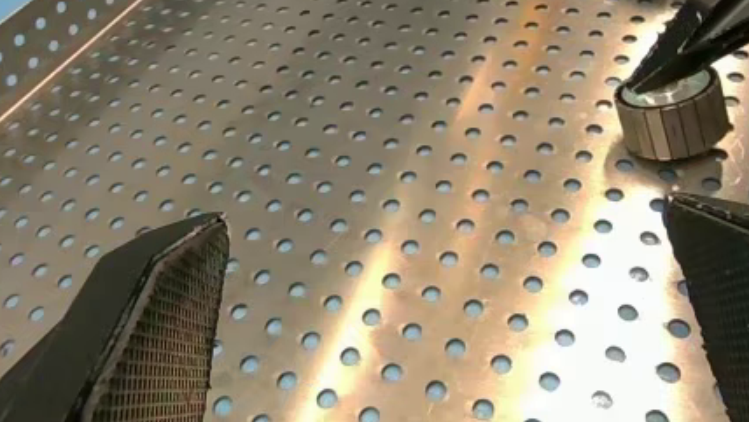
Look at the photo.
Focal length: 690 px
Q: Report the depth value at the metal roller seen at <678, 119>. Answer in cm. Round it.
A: 24 cm
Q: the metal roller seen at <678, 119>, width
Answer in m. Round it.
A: 0.04 m
